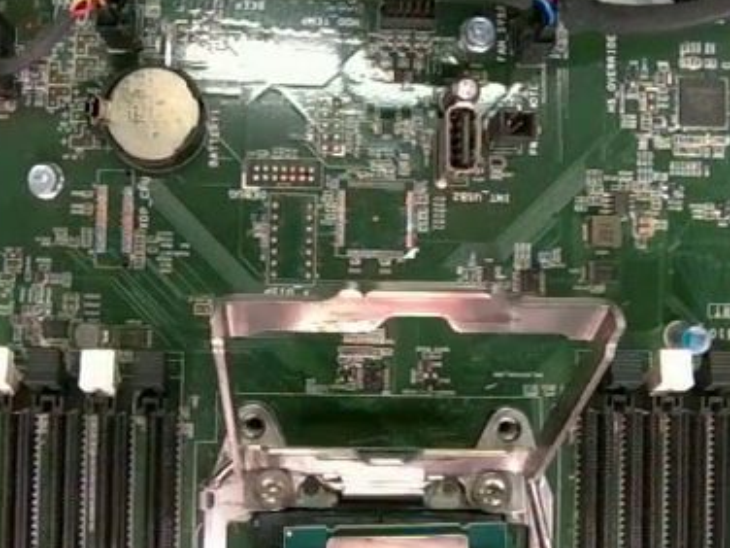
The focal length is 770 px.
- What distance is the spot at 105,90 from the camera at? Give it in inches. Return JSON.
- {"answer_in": 6.4}
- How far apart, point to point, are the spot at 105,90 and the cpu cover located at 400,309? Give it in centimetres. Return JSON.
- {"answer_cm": 7.8}
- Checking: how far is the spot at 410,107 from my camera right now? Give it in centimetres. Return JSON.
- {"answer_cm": 17.3}
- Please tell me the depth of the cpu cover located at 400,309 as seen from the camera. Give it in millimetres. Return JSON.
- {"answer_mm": 166}
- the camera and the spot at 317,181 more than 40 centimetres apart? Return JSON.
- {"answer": false}
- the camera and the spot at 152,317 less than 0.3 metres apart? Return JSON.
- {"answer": true}
